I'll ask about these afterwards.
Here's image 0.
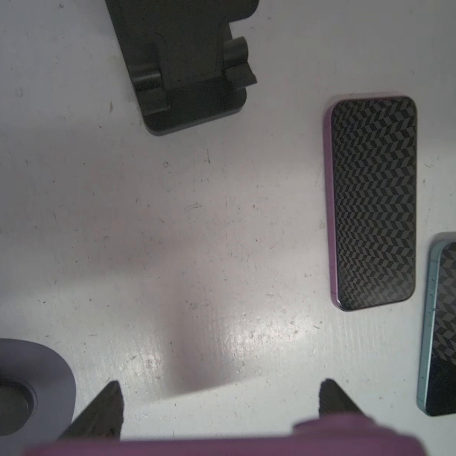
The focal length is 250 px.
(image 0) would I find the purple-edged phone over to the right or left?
right
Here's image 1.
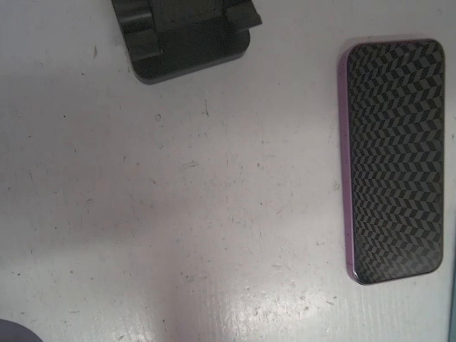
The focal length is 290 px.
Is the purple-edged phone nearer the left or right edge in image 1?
right
